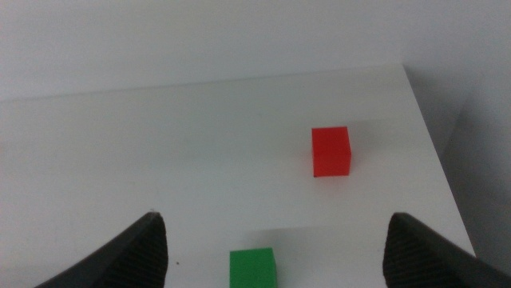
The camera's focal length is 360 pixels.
The lateral and vertical move bringing the gripper in line with the small matte green cube at (252, 262) is 0.011 m left and 0.193 m down.
The Euclidean distance from the gripper fingertips to the small matte red cube at (330, 139) is 0.389 m.
The approach depth from the fingertips to the small matte green cube at (252, 262) is about 0.232 m.
